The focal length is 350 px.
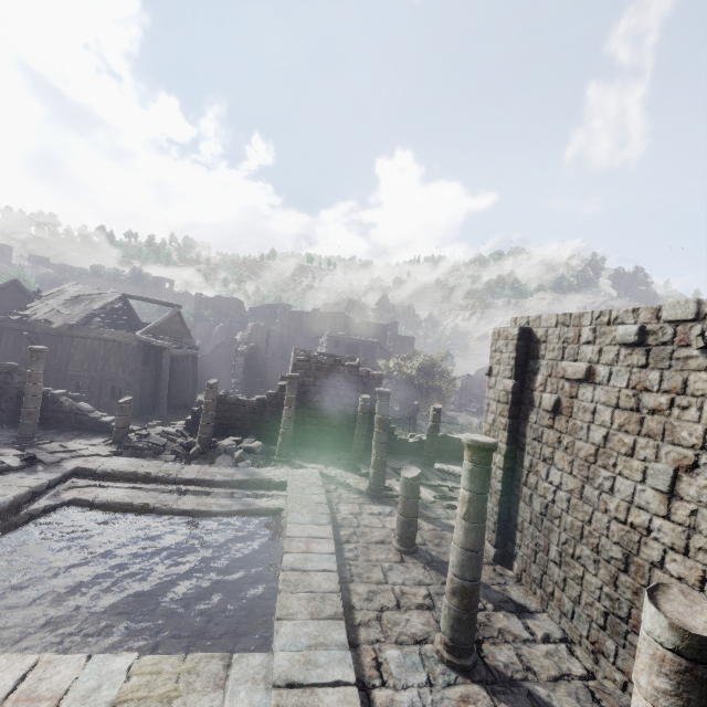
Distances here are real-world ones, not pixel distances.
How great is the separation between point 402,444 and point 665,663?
1699 cm

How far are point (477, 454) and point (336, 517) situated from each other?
6.43 m

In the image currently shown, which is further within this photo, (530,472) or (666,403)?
(530,472)

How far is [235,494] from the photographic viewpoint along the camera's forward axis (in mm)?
12711

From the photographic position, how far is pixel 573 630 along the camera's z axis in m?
7.30

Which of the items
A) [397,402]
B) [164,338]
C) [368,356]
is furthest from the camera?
[368,356]

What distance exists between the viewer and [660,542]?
233 inches

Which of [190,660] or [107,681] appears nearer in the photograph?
[107,681]

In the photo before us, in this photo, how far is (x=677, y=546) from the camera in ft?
18.5

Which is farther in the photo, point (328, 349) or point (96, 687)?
point (328, 349)

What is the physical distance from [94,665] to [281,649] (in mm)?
2596

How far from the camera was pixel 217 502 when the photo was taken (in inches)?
466

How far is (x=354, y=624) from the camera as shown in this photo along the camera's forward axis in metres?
6.80

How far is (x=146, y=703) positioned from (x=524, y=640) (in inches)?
264

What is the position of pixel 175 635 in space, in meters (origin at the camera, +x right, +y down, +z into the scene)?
(-3.21, 5.08, 6.36)

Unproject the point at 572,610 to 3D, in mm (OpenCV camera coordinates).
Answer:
(4572, 5356, 7371)

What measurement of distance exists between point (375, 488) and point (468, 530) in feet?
23.4

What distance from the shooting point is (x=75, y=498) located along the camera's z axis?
10.9 metres

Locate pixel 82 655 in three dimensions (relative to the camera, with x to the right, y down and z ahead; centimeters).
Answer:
(-389, 434, 507)

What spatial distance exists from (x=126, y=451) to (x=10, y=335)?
1846cm

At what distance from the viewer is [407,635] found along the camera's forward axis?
673 centimetres

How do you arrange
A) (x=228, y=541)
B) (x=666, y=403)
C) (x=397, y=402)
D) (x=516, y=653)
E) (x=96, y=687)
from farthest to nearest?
(x=397, y=402) > (x=228, y=541) > (x=516, y=653) > (x=666, y=403) > (x=96, y=687)

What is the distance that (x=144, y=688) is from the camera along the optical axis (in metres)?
4.72
